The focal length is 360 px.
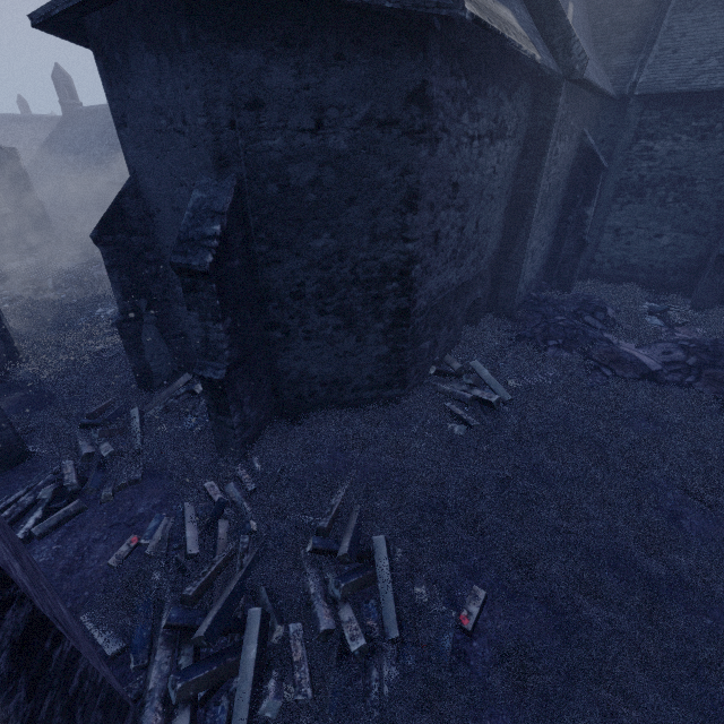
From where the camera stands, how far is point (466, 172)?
7.62 m

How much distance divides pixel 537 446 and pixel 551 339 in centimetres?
458

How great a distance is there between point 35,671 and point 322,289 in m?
5.78

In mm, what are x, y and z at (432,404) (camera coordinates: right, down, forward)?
(1640, 984, 8398)

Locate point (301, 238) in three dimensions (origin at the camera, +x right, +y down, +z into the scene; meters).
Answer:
(-1.05, -2.15, 6.28)

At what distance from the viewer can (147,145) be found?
20.8ft

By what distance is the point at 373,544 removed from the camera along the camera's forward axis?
542 centimetres

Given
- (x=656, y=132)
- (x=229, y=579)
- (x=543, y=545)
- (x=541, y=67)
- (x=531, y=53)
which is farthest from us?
(x=656, y=132)

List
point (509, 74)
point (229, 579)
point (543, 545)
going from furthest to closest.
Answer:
point (509, 74) > point (543, 545) > point (229, 579)

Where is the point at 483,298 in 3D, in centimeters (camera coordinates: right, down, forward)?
(396, -208, 1180)

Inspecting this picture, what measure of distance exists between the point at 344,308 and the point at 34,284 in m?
16.1

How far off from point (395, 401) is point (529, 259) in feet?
23.9

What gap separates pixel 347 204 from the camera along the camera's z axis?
20.2ft

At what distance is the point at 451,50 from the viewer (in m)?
5.82

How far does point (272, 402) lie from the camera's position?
25.6 feet

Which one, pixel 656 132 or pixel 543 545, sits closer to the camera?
pixel 543 545

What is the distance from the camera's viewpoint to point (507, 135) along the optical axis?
8.82m

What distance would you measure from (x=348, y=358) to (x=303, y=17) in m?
5.39

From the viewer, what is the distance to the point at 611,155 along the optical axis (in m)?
14.4

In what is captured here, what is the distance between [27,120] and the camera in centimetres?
4984

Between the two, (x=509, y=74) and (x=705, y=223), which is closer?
(x=509, y=74)

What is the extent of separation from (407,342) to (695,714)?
6363 millimetres

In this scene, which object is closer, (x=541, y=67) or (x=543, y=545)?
(x=543, y=545)
